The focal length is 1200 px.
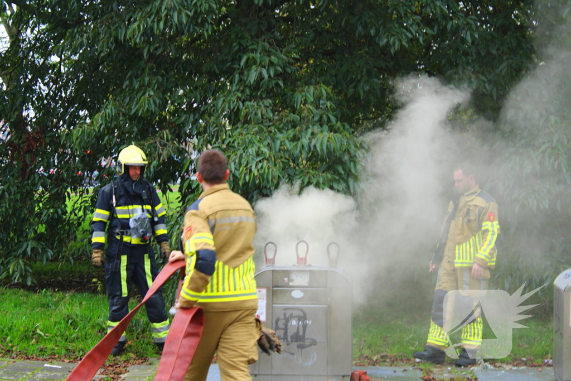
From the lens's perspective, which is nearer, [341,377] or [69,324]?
[341,377]

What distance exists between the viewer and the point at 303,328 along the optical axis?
8.78m

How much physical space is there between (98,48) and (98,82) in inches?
68.0

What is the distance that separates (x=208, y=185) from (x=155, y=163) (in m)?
5.53

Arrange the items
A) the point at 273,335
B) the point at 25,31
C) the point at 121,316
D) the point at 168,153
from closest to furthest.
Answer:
the point at 273,335, the point at 121,316, the point at 168,153, the point at 25,31

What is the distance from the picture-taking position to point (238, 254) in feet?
22.0

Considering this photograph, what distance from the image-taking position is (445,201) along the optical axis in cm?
1491

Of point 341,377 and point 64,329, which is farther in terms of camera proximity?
point 64,329

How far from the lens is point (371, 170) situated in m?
13.0

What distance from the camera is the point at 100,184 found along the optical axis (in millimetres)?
14406

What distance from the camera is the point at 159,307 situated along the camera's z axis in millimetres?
10852

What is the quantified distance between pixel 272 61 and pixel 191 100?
1.24m

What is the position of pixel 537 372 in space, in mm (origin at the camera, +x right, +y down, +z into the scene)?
(2128, 1541, 10117)

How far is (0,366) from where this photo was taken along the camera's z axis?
998cm

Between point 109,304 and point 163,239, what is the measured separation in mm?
803

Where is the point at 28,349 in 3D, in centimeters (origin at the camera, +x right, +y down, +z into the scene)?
(-232, 144, 1083)

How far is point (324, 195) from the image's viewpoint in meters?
11.6

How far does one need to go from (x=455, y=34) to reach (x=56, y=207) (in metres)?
5.13

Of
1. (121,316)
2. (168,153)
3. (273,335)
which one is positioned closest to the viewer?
(273,335)

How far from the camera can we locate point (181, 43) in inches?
529

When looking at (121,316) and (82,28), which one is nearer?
(121,316)

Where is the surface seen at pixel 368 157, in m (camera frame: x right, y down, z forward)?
(0.82, -0.33, 11.86)

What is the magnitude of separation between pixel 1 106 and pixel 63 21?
135 centimetres
